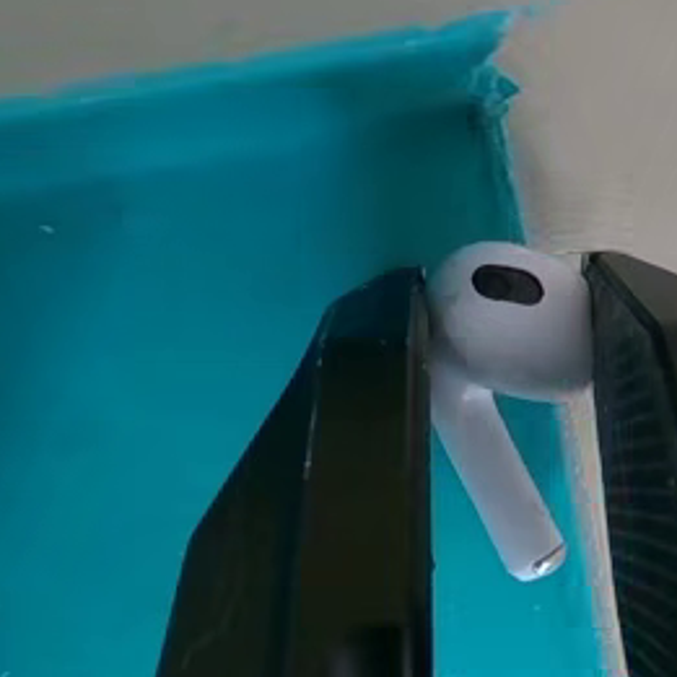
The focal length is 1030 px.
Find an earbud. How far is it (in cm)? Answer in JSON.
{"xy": [499, 333], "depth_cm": 9.5}
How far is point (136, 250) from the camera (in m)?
0.117
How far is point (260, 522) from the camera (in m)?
0.065
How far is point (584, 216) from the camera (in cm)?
11.9
